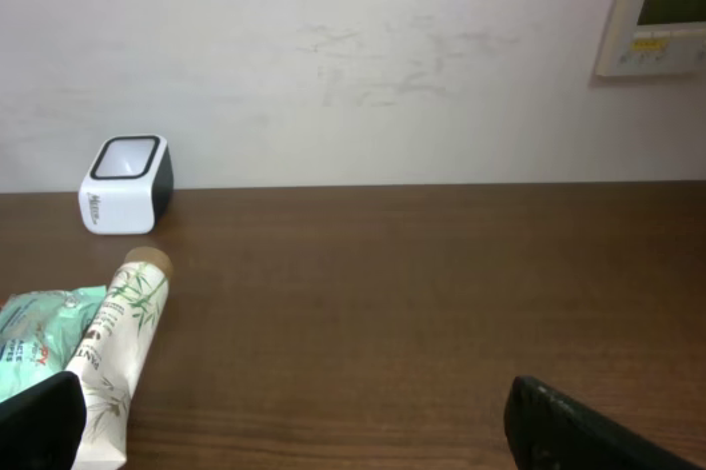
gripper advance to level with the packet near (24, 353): 16cm
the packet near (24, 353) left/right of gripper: left
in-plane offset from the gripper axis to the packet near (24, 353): 18cm to the left, 12cm down
